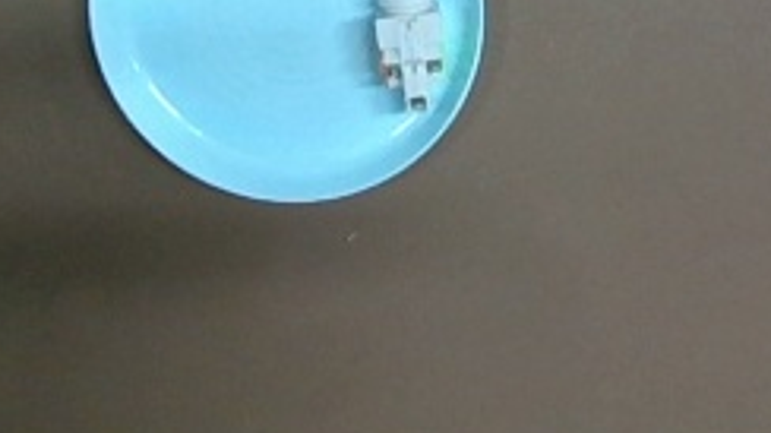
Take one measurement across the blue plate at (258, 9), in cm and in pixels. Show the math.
Real span ≈ 18.5 cm
Opposite edges: (90, 9), (481, 9)
Span in the image = 481 - 90 = 391 px
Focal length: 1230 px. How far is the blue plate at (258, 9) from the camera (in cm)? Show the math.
Depth = focal length × real span / span in the image = 1230 × 18.5 / 391 = 58.2 cm
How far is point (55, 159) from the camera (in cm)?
60.6
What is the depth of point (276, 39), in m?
0.59
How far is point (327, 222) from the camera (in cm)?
61.9
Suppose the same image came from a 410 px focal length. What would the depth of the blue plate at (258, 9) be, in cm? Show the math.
Depth = focal length × real span / span in the image = 410 × 18.5 / 391 = 19.4 cm
